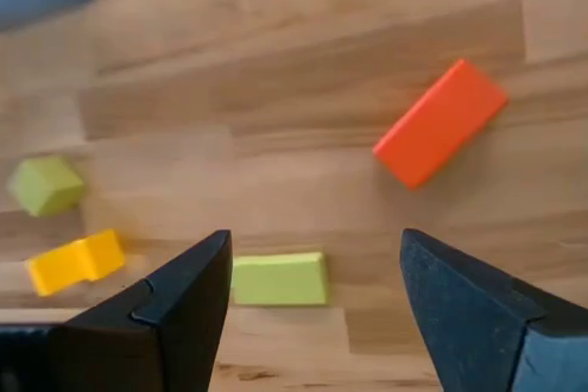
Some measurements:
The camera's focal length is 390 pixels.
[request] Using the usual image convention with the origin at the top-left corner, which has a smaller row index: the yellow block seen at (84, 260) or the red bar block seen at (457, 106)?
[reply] The red bar block
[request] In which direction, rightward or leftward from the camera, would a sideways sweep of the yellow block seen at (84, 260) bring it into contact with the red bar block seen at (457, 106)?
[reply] Rightward
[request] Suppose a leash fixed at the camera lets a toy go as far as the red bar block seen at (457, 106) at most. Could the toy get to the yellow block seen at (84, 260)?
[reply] No
